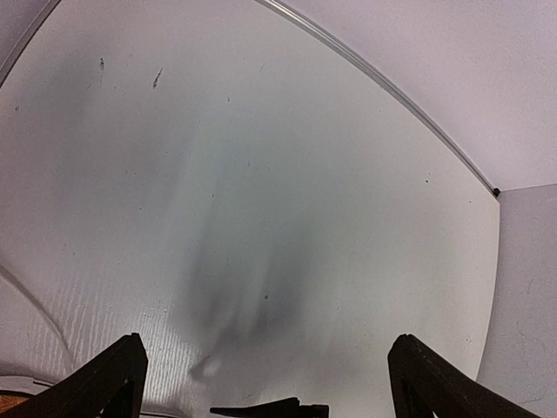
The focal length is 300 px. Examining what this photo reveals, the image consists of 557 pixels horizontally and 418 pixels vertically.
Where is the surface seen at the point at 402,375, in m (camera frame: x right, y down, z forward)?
(0.046, 0.060, 0.084)

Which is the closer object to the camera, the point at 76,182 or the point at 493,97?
the point at 76,182

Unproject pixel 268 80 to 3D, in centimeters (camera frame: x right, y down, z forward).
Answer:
(-0.3, -15.2, 34.5)

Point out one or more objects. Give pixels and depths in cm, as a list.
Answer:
- smooth table [261,174]: 32.7 cm

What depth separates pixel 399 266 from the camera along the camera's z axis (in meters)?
0.435

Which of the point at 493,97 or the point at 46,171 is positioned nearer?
the point at 46,171

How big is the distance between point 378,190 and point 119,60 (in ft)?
1.249

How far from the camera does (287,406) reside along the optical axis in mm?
209

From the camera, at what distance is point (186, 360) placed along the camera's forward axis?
0.261m

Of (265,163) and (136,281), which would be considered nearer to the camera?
(136,281)

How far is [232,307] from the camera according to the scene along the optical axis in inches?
11.54

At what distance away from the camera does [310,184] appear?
360 mm

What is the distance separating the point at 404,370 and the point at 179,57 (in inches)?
13.19

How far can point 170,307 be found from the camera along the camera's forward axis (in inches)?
10.29

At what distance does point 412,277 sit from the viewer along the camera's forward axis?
45.1 cm

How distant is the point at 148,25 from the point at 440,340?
2.365 ft

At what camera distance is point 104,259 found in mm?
236

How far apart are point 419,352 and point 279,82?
1.127 feet
